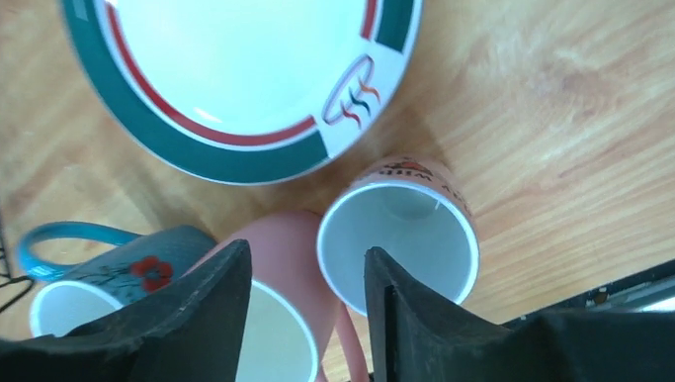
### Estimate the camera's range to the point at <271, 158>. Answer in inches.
9.5 inches.

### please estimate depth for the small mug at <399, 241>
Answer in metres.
0.246 metres.

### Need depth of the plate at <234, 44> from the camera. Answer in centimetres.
23.9 centimetres.

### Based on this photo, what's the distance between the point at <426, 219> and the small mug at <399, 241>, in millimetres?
24 millimetres.

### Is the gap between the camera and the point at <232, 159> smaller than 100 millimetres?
No.

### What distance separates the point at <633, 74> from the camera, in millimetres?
213 millimetres.

